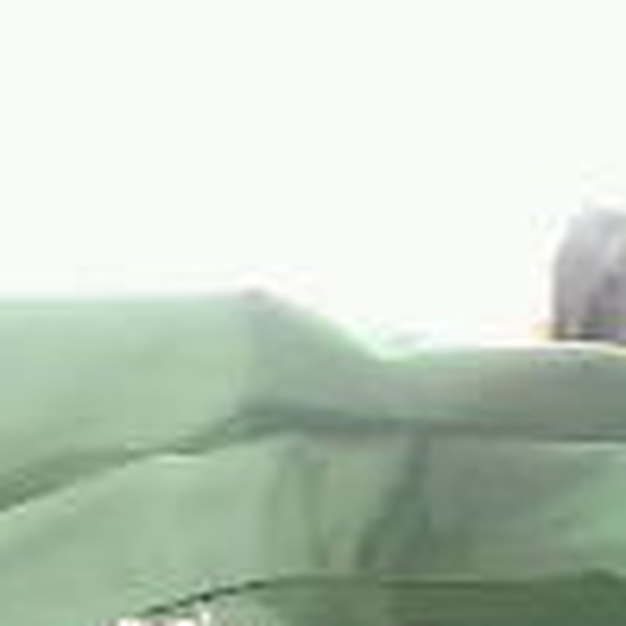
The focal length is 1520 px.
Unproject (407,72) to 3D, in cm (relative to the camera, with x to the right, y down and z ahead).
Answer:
(3.1, -8.1, 52.5)

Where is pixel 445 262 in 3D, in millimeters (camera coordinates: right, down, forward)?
(47, -18, 555)

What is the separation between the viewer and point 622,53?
0.661 meters

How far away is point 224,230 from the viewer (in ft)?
1.477

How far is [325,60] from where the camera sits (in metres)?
0.486

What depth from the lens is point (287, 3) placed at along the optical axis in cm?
46.6

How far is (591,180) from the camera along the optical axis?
0.645 m

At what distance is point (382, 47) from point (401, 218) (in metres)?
0.058

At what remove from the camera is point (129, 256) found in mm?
417

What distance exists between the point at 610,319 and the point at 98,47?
1.085 ft

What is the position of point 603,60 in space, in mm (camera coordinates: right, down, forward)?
(118, -103, 647)

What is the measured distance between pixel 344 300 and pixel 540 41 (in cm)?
15.9

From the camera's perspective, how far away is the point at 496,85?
1.888ft

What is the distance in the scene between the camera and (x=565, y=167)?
0.626m

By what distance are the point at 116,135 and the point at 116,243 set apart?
2.9 centimetres

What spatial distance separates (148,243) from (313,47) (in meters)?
0.096

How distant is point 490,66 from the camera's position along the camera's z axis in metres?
0.571
